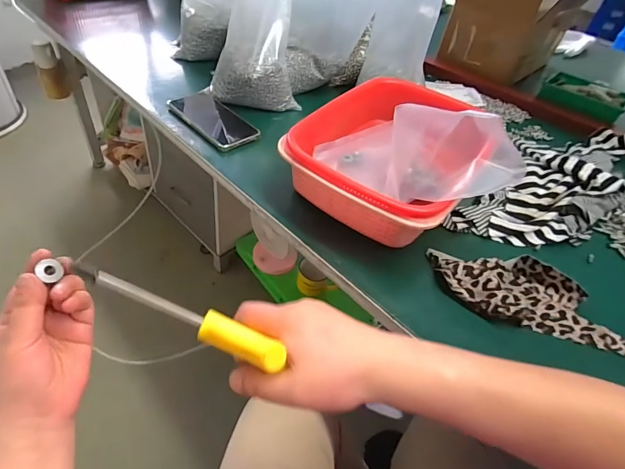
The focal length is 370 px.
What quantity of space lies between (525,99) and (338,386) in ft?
2.57

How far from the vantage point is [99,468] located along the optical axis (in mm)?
860

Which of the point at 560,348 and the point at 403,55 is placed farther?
the point at 403,55

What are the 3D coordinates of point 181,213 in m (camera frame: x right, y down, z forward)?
(-0.453, -0.074, 1.229)

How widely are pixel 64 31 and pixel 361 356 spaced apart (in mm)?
1152

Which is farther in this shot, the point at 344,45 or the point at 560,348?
the point at 344,45

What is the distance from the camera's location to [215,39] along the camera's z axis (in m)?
0.71

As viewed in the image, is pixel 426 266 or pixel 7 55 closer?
pixel 426 266

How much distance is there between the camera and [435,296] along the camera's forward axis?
431 mm

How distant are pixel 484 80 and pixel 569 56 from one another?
388 millimetres

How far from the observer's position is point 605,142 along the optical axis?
27.54 inches

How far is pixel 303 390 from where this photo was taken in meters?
0.25

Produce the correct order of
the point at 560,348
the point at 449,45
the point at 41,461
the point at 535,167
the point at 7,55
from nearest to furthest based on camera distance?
the point at 41,461
the point at 560,348
the point at 535,167
the point at 449,45
the point at 7,55

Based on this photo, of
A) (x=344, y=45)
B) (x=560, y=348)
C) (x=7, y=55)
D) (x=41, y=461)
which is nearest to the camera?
(x=41, y=461)

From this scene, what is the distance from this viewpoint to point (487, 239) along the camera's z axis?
50.4cm

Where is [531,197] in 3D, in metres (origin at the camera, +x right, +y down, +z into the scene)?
(0.292, -0.053, 0.531)

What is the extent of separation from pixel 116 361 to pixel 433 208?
35.30 inches

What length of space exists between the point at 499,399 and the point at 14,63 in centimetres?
234.0

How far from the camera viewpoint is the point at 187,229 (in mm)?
1249

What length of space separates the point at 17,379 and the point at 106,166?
1456 millimetres

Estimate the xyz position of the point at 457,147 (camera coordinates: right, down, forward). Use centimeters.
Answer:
(19.1, -11.9, 51.4)

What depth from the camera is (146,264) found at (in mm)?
1297

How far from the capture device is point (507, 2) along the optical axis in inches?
29.66
